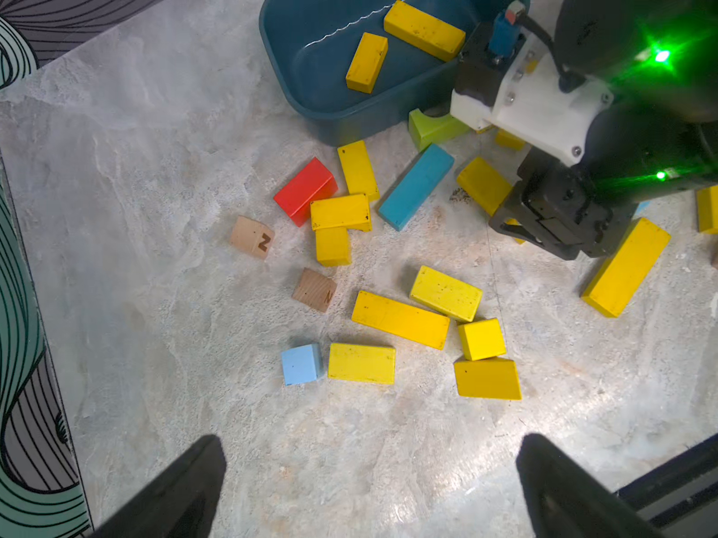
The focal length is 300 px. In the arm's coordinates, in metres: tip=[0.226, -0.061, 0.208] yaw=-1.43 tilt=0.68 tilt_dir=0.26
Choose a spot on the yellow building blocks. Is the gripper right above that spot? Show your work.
Yellow building blocks: at (367, 63)
Where the gripper would land: (391, 376)
Gap right in the image ≈ -0.020 m
Gap up in the image ≈ 0.306 m
Image right, in the arm's axes = (cos(yaw), sin(yaw)) = (cos(-1.43), sin(-1.43)) = (0.140, -0.990)
Image up, in the arm's axes = (-sin(yaw), cos(yaw)) = (0.990, 0.140)
Move = gap right × image right + gap up × image up = -0.020 × (0.140, -0.990) + 0.306 × (0.990, 0.140) = (0.300, 0.063) m
Target = tip + move = (0.226, -0.061) + (0.300, 0.063) = (0.526, 0.002) m
Distance to move = √(0.300² + 0.063²) = 0.307 m
Lined up (within 0.02 m)? 0.307 ≥ 0.02, so no
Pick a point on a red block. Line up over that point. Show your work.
Red block: at (306, 191)
Where the gripper would land: (391, 376)
Gap right in the image ≈ -0.080 m
Gap up in the image ≈ 0.164 m
Image right, in the arm's axes = (cos(yaw), sin(yaw)) = (cos(-1.43), sin(-1.43)) = (0.140, -0.990)
Image up, in the arm's axes = (-sin(yaw), cos(yaw)) = (0.990, 0.140)
Move = gap right × image right + gap up × image up = -0.080 × (0.140, -0.990) + 0.164 × (0.990, 0.140) = (0.151, 0.102) m
Target = tip + move = (0.226, -0.061) + (0.151, 0.102) = (0.377, 0.041) m
Distance to move = √(0.151² + 0.102²) = 0.182 m
Lined up before moving (within 0.02 m)? 0.182 ≥ 0.02, so no
